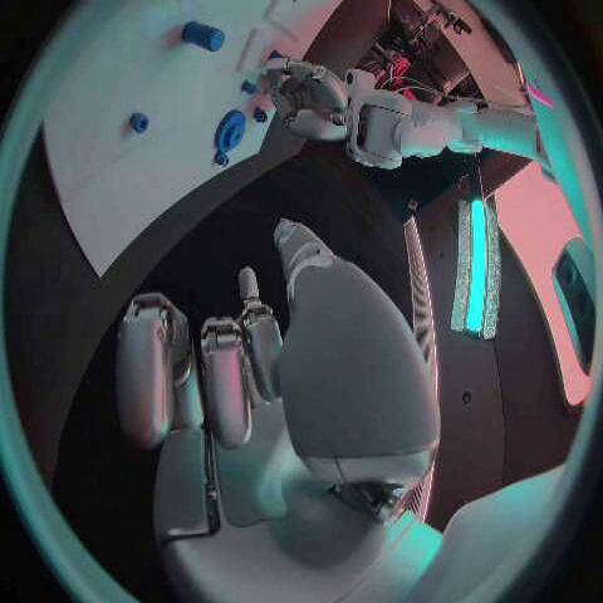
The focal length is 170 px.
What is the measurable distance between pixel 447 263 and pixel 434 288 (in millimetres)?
326

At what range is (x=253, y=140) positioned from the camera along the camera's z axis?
30.2 centimetres

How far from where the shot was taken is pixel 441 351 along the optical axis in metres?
1.150

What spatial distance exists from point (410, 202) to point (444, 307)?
1653 mm

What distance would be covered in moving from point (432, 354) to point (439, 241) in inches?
49.73

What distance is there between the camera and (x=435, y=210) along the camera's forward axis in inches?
76.06

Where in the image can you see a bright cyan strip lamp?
(474, 268)

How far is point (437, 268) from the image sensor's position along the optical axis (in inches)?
61.10

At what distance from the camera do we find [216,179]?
29.8 cm

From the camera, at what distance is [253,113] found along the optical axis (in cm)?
23.2

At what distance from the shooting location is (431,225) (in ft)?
6.198

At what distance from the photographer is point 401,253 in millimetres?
1879

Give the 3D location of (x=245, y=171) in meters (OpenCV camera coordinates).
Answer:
(-0.138, -0.280, 0.394)

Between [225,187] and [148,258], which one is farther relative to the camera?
[225,187]

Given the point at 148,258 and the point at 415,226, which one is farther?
the point at 415,226

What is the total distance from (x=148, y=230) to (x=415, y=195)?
3141 millimetres

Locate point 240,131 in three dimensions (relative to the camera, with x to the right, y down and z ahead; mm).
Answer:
(-93, -224, 217)
